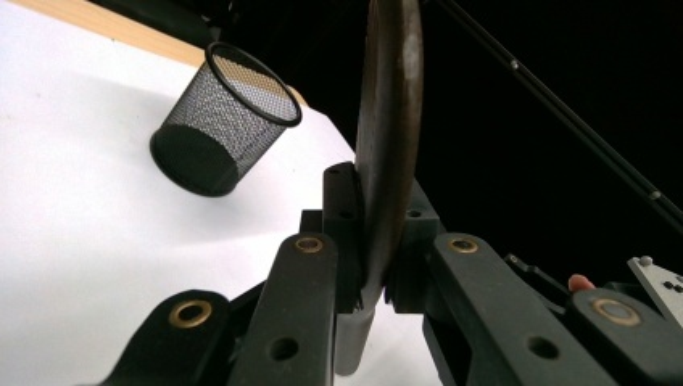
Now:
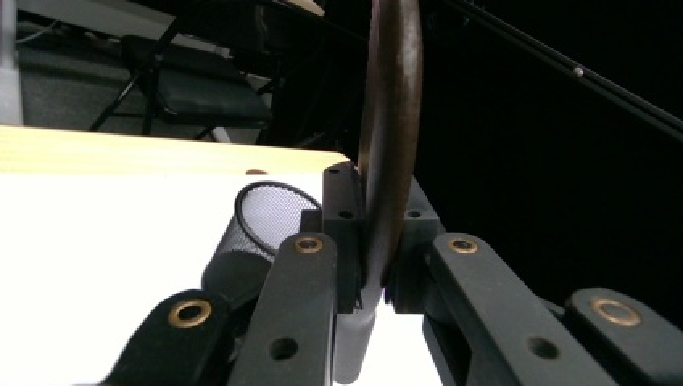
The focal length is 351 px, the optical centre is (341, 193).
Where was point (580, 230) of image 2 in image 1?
[491, 208]
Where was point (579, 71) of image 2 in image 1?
[514, 65]
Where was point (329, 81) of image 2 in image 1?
[283, 30]
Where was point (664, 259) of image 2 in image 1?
[550, 238]
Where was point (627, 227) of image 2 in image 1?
[528, 208]
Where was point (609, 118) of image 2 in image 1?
[531, 111]
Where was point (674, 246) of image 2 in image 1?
[559, 228]
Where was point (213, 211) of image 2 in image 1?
[160, 87]
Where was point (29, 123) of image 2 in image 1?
out of view
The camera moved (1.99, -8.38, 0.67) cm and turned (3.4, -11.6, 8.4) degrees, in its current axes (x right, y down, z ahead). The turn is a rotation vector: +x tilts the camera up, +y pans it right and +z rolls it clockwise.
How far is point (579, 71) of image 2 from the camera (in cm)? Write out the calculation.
In image 1: (514, 65)
Lens distortion: small
Corrected for the turn = (514, 65) rotated by (-3.4, 11.6, -8.4) degrees = (585, 42)
Parallax in y = 42 - 71 = -29 px
Pixels from centre = 42 - 193 = -151 px
Depth = (focal length * move down - pixels from centre * move ahead) / parallax = (351 * (-8.38) - (-151) * 0.67) / (-29) = (-2941.38 - (-101.17)) / (-29) = -2840.21 / (-29) = 97.9 cm
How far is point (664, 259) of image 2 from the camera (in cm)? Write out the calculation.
In image 1: (550, 238)
Lens distortion: small
Corrected for the turn = (550, 238) rotated by (-3.4, 11.6, -8.4) degrees = (670, 226)
Parallax in y = 226 - 259 = -33 px
Pixels from centre = 226 - 193 = 33 px
Depth = (focal length * move down - pixels from centre * move ahead) / parallax = (351 * (-8.38) - 33 * 0.67) / (-33) = (-2941.38 - 22.11) / (-33) = -2963.49 / (-33) = 89.8 cm
